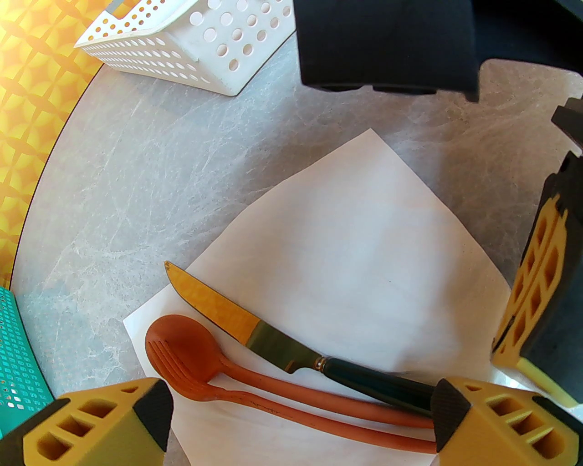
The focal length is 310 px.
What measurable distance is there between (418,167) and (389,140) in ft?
0.068

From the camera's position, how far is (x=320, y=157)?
15.5cm

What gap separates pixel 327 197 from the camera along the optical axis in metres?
0.148

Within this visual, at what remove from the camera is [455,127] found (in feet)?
0.429

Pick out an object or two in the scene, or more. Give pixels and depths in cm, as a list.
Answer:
- orange-bladed dark-handled knife (273,343): 13.8 cm
- reddish-brown round-bowled plastic spoon (182,348): 14.3 cm
- grey marbled table (137,172): 21.4 cm

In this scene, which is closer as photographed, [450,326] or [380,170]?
[450,326]

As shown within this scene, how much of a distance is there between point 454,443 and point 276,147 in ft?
0.537

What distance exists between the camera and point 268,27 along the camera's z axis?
16.2 centimetres

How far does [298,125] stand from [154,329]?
0.139 meters

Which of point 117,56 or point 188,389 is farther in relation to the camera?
point 117,56

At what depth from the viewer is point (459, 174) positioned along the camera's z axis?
0.126 metres

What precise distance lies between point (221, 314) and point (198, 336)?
0.017 metres

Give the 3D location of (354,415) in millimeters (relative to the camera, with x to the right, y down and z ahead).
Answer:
(26, 75, 115)

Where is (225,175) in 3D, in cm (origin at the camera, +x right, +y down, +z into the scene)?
(-4.1, -4.0, 17.6)

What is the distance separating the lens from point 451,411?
0.244 feet

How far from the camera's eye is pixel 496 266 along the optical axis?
111mm

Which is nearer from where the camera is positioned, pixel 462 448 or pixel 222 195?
pixel 462 448

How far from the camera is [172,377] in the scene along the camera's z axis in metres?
0.140
